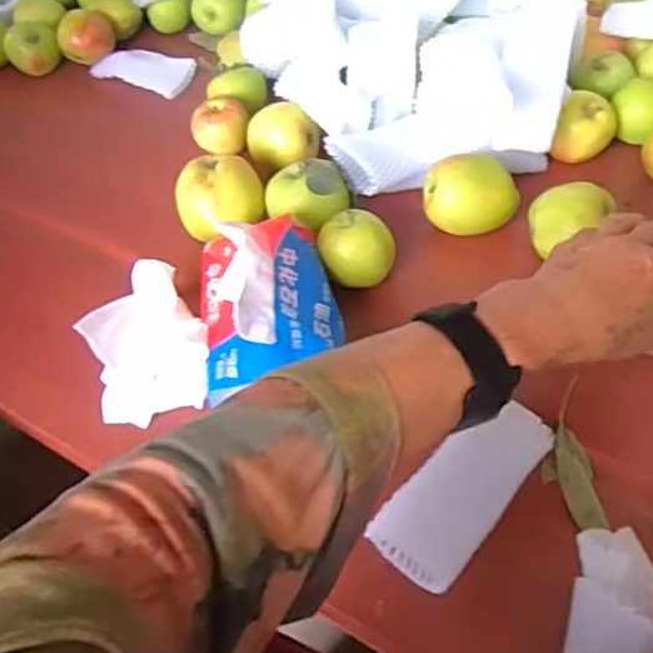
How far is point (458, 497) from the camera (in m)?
0.405
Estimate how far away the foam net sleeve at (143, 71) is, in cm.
81.8
